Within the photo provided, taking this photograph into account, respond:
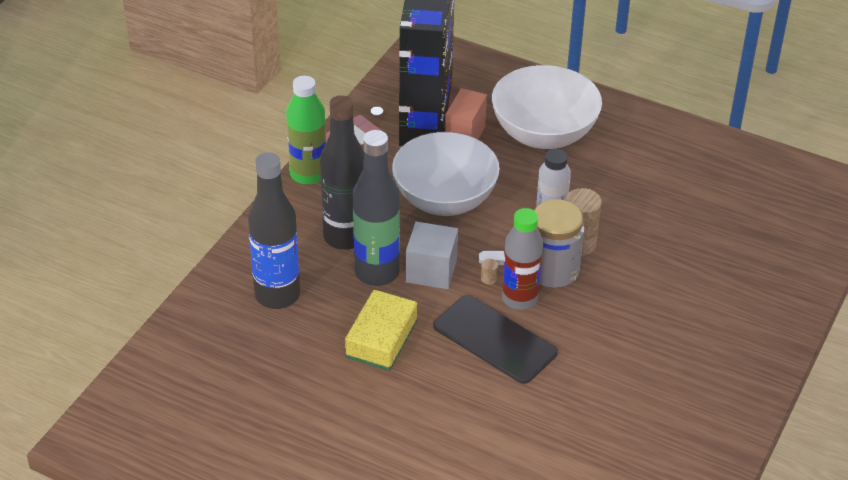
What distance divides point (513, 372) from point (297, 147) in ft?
1.519

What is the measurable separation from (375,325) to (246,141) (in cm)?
171.7

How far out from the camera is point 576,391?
6.631 ft

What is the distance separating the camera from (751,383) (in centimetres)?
203.4

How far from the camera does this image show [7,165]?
3.628 metres

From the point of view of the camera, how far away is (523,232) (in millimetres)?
2038

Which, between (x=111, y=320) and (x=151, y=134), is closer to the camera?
(x=111, y=320)

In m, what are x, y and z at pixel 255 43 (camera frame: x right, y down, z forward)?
(-0.386, -0.450, 3.722)

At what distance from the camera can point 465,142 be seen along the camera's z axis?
228.6 cm

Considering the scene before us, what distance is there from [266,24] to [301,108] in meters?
1.579

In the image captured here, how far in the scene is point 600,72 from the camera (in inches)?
153.30

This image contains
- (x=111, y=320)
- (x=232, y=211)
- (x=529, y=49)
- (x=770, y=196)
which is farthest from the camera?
(x=529, y=49)

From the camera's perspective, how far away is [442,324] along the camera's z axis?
2.089 meters

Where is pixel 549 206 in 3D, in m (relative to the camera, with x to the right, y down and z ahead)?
(0.163, -0.044, 2.112)

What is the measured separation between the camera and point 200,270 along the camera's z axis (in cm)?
216.5

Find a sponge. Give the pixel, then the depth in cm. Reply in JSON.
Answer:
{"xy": [381, 330], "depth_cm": 204.1}

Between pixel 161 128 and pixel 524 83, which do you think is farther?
pixel 161 128

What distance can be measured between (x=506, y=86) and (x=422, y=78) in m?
0.171
